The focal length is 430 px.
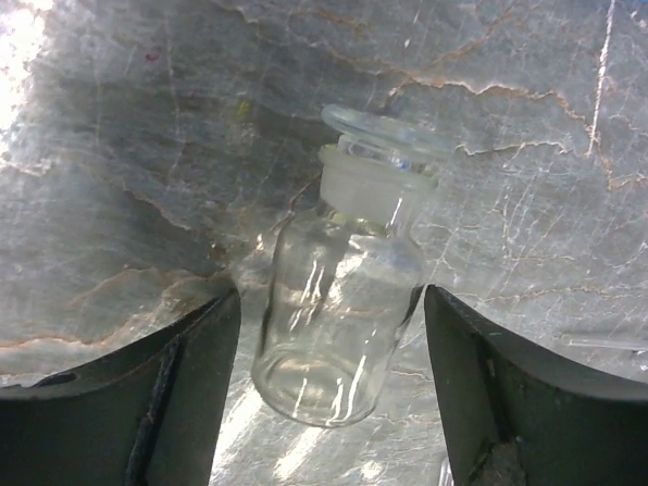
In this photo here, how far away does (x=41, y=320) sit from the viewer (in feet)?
0.432

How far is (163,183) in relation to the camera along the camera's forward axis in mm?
124

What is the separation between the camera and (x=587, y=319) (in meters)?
0.249

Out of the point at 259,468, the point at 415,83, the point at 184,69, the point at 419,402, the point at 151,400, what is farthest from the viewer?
the point at 419,402

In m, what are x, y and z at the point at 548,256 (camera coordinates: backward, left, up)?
(-0.204, -0.110, -0.006)

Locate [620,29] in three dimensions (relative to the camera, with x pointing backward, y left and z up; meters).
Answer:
(-0.152, -0.108, 0.078)

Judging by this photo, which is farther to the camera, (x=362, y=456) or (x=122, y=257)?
(x=362, y=456)

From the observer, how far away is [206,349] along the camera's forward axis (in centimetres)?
11.3

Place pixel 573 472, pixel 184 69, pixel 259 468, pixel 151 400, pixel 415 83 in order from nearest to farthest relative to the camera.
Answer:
pixel 573 472, pixel 151 400, pixel 184 69, pixel 415 83, pixel 259 468

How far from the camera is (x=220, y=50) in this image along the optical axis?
0.112 m

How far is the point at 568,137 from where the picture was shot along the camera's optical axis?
17.0 centimetres

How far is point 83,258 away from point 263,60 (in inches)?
3.05

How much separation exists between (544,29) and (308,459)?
0.710 feet

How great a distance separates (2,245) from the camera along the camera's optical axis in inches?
4.62

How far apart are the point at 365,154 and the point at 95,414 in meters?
0.091

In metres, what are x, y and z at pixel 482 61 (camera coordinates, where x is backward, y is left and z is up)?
(-0.139, -0.052, 0.060)

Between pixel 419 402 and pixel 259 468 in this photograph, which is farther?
pixel 419 402

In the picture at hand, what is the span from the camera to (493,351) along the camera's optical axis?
8.9cm

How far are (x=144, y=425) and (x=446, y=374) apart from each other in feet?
0.261

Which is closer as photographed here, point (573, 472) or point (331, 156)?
point (573, 472)

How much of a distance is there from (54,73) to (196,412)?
88mm

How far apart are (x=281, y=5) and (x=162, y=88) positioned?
38mm

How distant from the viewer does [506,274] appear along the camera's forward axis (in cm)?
20.0
